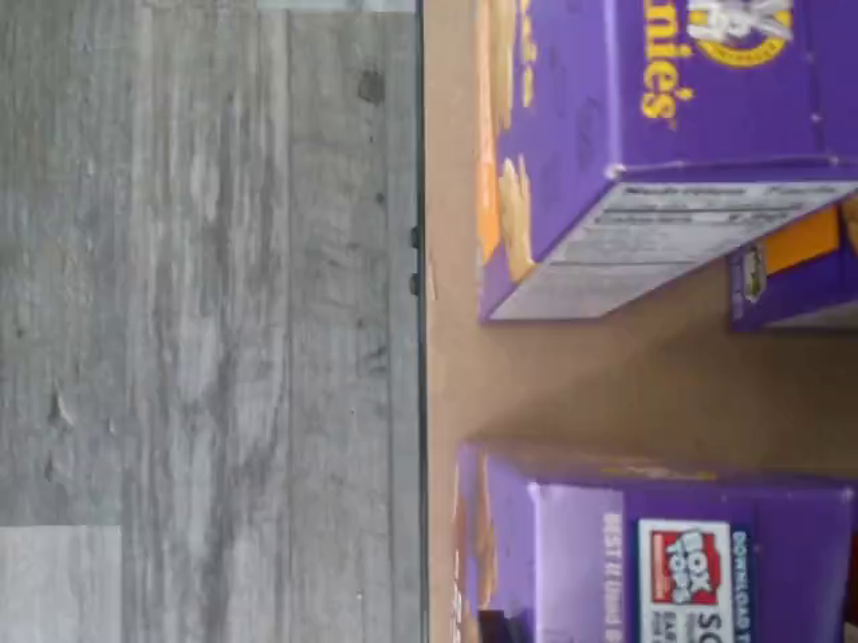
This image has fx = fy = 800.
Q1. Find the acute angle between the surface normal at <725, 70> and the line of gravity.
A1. 2°

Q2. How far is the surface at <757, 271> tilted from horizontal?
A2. 89°

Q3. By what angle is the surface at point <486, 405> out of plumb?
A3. 90°

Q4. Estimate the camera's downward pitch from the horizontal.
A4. 83°

